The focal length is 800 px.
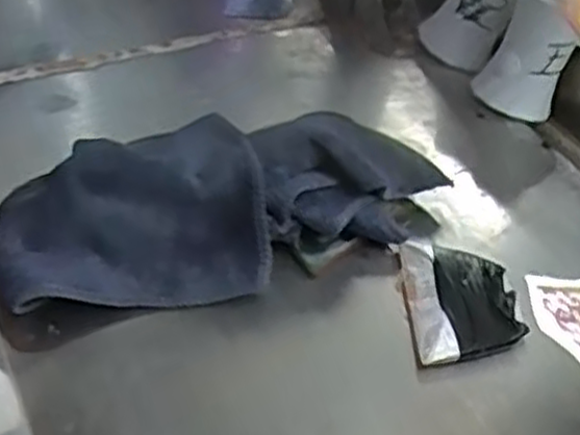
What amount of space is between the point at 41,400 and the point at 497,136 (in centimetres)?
35.9

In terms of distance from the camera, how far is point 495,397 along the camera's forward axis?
39.9 centimetres

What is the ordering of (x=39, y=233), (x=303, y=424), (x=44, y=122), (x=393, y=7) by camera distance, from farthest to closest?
(x=393, y=7) → (x=44, y=122) → (x=39, y=233) → (x=303, y=424)

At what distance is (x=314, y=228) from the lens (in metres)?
0.45

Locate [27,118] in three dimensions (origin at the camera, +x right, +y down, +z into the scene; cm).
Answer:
(-18.0, -6.8, 54.8)

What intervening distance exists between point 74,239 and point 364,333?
16.1 cm

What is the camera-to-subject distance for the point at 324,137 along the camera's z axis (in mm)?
449

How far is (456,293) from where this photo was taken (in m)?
0.44

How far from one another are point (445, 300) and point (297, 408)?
106 millimetres

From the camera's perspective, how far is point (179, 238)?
43.6 centimetres

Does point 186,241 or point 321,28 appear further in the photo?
point 321,28

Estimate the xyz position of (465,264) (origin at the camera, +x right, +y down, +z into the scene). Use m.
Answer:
(0.099, 0.027, 0.454)

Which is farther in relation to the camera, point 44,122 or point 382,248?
point 44,122

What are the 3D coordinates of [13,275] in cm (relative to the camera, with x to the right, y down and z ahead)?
(-14.4, 3.0, 41.5)

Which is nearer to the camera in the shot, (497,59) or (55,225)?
(55,225)

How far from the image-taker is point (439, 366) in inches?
16.02

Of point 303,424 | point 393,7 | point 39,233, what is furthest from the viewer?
point 393,7

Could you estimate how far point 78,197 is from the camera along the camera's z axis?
16.83 inches

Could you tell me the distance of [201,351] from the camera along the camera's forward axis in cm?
40.3

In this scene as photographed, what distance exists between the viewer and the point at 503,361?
41.2 cm

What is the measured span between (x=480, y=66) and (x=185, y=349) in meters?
0.35

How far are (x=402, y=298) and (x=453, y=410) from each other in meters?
0.07

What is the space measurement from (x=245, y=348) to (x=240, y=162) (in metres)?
0.10
